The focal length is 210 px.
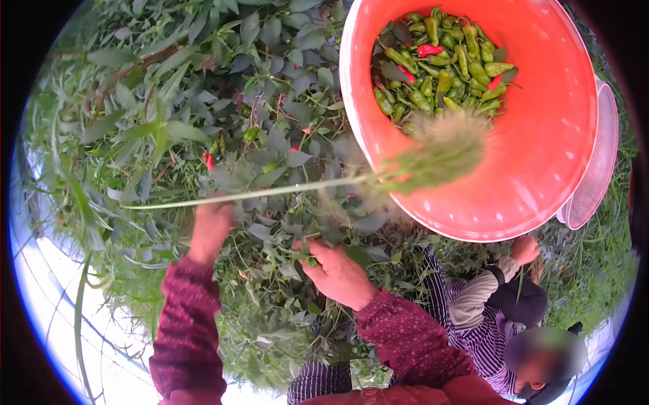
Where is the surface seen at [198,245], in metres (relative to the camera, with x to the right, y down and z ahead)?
(-0.185, 0.059, 0.254)

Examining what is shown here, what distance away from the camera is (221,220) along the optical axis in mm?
280

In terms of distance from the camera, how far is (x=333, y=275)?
0.266 metres

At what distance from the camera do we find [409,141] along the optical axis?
13.12 inches

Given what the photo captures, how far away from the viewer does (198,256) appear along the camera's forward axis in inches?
9.75

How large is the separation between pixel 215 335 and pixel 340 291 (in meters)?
0.215

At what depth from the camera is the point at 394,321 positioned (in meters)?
0.228

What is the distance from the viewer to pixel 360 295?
0.258 meters

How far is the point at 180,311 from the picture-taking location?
0.208m

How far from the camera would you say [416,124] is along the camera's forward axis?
33.0 cm

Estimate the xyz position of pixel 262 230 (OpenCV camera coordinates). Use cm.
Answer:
(-11.7, 4.7, 36.3)

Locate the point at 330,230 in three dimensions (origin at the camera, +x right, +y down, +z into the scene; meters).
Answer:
(0.004, 0.035, 0.283)

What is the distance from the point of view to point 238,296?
1.902ft
